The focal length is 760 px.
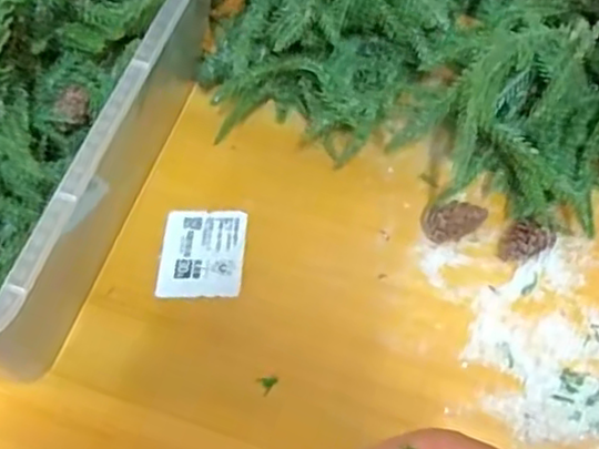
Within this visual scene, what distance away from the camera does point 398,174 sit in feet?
1.56

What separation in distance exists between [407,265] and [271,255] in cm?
8.1

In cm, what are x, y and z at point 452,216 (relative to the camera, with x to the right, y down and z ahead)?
(8.9, -0.4, 43.3)

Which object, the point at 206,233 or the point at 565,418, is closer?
the point at 565,418

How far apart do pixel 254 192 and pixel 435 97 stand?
13.3 cm

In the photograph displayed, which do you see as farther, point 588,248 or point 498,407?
point 588,248

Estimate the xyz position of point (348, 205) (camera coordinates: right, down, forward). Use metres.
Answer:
(0.031, -0.012, 0.465)

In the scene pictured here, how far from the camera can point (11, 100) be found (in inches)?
14.42

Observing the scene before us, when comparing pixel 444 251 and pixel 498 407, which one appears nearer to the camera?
pixel 498 407

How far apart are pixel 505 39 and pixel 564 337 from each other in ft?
0.56

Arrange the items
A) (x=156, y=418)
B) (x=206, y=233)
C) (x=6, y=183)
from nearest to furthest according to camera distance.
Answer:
(x=6, y=183) < (x=156, y=418) < (x=206, y=233)

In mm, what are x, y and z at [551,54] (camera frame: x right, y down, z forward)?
(144, -97, 423)

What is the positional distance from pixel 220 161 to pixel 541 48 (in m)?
0.21

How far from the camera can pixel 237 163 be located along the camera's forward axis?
1.621 feet

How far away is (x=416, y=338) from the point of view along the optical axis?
41.7 cm

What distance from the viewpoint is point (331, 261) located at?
17.57 inches

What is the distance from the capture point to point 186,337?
1.425 feet

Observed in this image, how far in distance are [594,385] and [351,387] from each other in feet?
0.42

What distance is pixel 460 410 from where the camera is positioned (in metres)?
0.39

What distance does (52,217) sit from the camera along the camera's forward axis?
0.31 meters

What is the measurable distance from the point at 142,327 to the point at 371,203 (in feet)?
0.50

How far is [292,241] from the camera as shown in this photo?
1.495 ft

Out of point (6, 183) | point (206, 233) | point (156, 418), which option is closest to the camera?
point (6, 183)
